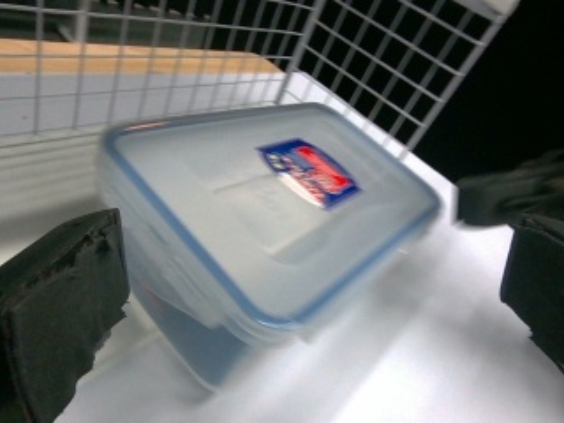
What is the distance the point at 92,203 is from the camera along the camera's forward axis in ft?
0.740

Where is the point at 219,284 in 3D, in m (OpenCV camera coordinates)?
(-0.023, 0.026, 0.138)

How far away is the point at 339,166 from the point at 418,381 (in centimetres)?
14.7

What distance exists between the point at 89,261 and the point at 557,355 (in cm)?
9.2

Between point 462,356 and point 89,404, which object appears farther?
point 462,356

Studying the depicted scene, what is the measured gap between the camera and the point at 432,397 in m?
0.240

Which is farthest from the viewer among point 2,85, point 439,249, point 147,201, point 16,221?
point 439,249

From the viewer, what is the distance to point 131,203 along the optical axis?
0.157 m

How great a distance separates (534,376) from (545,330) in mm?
279

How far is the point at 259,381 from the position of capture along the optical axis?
20.2 cm

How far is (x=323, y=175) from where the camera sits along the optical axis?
21.8 cm

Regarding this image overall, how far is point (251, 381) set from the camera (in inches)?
7.86

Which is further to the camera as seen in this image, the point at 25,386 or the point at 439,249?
the point at 439,249

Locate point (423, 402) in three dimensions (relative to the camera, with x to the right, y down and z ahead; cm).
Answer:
(8.7, 11.8, 23.5)

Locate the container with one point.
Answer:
(258, 212)

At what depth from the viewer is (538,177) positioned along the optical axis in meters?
0.210

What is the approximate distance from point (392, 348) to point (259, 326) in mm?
157

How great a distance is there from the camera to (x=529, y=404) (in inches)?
10.62
